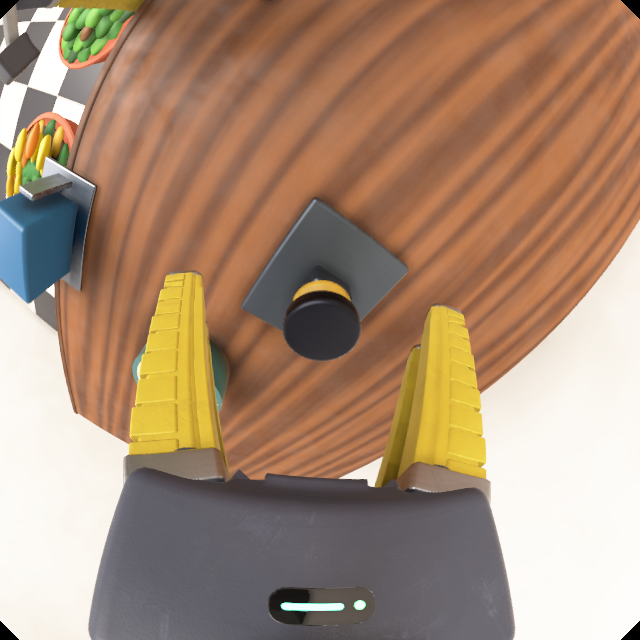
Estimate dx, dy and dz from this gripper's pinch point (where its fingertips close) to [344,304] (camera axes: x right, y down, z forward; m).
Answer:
(0.018, -0.009, 0.014)

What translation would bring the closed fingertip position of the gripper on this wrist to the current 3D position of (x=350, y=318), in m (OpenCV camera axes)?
(0.022, 0.000, 0.017)

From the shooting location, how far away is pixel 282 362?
28.8 centimetres

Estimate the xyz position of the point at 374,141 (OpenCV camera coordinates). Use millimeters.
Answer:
(40, -132, 162)

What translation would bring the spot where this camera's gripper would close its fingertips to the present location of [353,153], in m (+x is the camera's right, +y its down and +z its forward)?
(0.028, -0.123, 0.022)

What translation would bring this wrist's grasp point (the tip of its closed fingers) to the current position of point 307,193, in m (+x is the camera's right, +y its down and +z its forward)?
(-0.007, -0.096, 0.040)

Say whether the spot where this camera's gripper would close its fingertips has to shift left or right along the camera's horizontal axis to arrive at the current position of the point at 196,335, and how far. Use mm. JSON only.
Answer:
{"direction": "left", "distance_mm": 42}

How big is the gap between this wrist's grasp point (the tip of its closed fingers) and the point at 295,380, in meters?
0.175

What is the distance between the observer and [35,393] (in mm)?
920

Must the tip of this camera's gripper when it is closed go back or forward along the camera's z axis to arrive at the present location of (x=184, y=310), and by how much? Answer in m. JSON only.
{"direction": "back", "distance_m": 0.049}

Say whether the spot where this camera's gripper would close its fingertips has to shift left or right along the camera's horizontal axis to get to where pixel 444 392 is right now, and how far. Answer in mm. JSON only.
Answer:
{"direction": "right", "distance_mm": 46}

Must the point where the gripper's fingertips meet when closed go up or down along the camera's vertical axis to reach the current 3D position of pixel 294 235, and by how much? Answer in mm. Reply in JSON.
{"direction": "up", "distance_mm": 64}

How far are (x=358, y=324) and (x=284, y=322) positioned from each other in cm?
4.7

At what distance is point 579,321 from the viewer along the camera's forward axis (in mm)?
409

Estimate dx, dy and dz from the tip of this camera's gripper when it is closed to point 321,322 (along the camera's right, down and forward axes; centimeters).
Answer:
(0.4, 0.2, 1.9)

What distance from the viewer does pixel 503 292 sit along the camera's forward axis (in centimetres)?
23.3

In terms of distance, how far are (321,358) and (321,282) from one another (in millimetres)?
53

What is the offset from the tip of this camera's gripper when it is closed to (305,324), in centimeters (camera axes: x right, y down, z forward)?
(-0.6, 0.4, 2.0)

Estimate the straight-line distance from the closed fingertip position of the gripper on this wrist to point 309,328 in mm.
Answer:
23

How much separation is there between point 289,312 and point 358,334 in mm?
47
